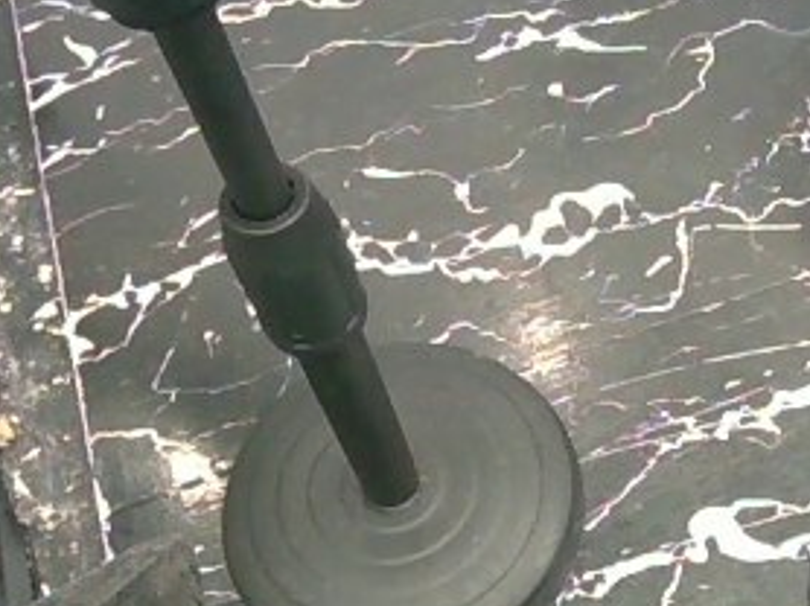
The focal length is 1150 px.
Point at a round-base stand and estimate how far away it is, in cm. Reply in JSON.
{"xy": [400, 595], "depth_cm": 32.9}
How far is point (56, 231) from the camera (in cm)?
42.6
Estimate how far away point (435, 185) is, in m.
0.42
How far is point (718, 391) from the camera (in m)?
0.36
